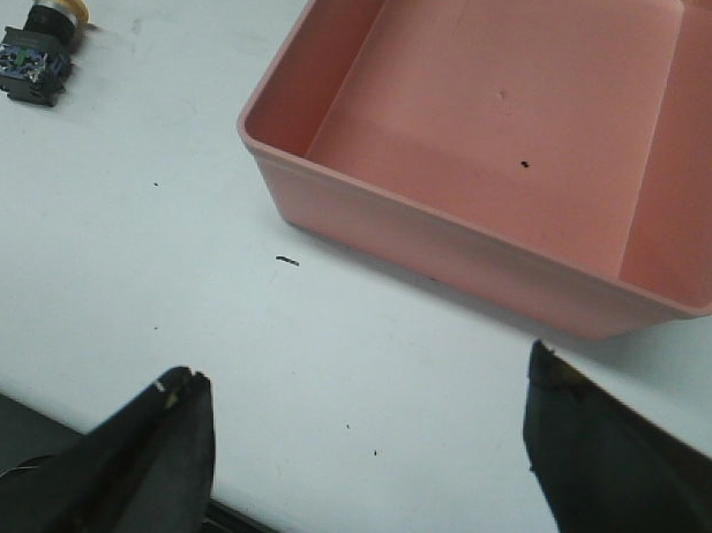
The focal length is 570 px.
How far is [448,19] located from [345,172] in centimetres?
15.5

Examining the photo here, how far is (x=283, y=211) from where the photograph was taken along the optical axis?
351mm

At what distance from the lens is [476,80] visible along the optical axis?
41.2cm

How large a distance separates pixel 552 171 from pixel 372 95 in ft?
0.446

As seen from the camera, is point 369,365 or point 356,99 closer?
point 369,365

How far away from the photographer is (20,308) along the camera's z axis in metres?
0.342

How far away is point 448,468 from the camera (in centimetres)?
32.2

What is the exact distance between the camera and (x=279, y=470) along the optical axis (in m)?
0.318

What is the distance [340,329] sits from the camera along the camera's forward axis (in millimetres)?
347

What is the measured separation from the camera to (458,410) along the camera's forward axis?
33.3 centimetres

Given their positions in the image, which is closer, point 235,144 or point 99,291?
point 99,291

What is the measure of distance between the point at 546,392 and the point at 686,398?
0.966ft

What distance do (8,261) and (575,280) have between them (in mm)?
328

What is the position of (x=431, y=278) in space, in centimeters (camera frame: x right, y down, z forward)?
(4.7, 0.8, 35.6)

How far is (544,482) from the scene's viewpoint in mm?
108

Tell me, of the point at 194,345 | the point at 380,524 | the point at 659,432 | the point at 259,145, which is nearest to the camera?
the point at 659,432

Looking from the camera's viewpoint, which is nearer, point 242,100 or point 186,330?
point 186,330

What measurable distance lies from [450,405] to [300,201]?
147mm

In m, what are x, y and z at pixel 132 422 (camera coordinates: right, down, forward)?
(-0.035, 0.024, 0.089)

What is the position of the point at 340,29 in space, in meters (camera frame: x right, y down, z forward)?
(-0.010, -0.152, 0.362)

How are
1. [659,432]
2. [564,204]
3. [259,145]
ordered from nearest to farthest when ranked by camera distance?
[659,432] → [259,145] → [564,204]

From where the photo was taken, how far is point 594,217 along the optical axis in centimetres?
37.7

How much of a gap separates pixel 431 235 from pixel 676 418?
0.188 m
